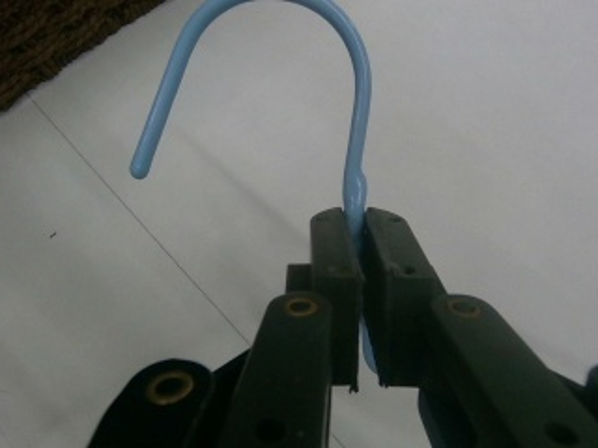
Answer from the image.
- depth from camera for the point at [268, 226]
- It's about 18.9 centimetres away.
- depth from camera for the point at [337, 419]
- It's about 16.2 centimetres away.
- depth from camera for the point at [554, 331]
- It's about 17.0 centimetres away.
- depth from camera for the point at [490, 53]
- It's about 21.7 centimetres away.
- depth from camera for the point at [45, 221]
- It's about 19.2 centimetres away.
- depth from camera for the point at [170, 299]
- It's about 17.9 centimetres away.
